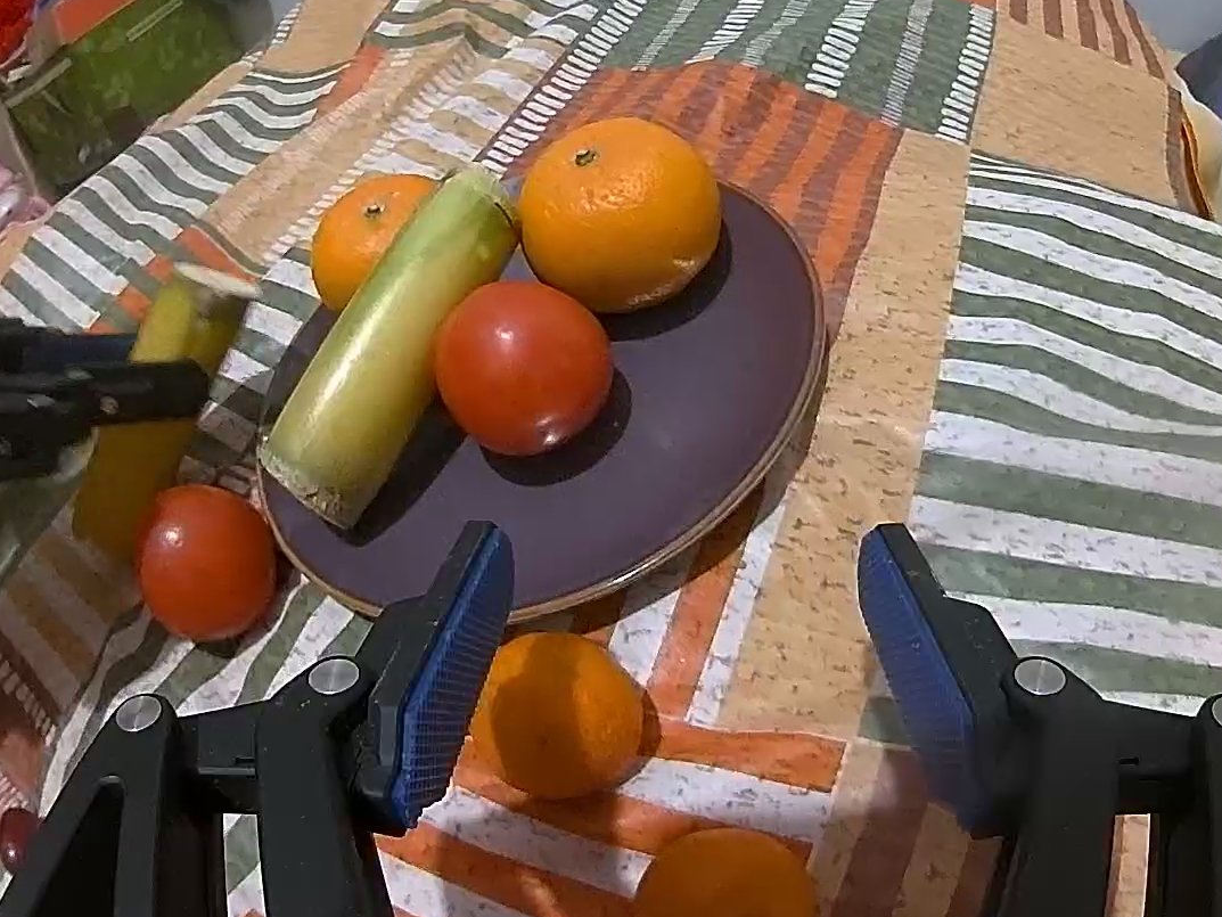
<question>Which thirds line could the green box at <141, 62> reach without crossing the centre of the frame: right or left?
[A] left
[B] right</question>
<answer>[A]</answer>
<question>Which direction, left or right, would you tug the green box at <141, 62> to get it farther from the middle of the image?
[A] right
[B] left</question>
<answer>[B]</answer>
